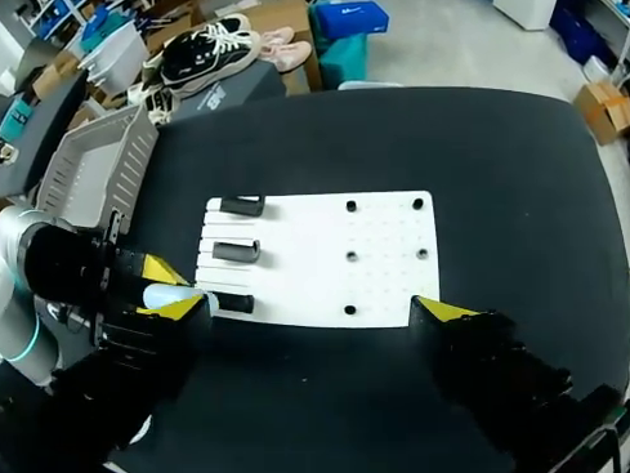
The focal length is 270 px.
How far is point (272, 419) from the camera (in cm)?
24.2
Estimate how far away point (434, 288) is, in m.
0.266
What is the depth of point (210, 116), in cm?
45.7
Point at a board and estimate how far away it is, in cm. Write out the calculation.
Pixel: (331, 257)
Edge pixels: (315, 194), (318, 326)
Apparent span = √((318 - 315)² + (326 - 194)²) = 132 px
Actual span ≈ 15.8 cm
Distance from the camera = focal length · actual span / apparent span = 270 · 15.8 / 132 = 32.3 cm
